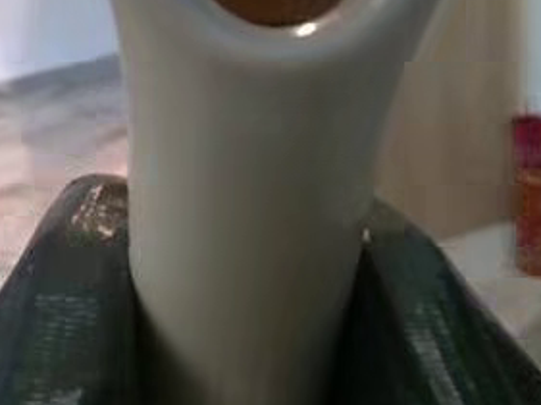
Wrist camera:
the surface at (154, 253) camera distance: 65mm
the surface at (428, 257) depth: 74mm
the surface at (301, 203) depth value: 61mm
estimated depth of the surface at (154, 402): 74mm
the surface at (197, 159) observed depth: 59mm
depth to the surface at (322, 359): 73mm
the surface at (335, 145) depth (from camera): 60mm
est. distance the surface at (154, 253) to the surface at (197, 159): 10mm
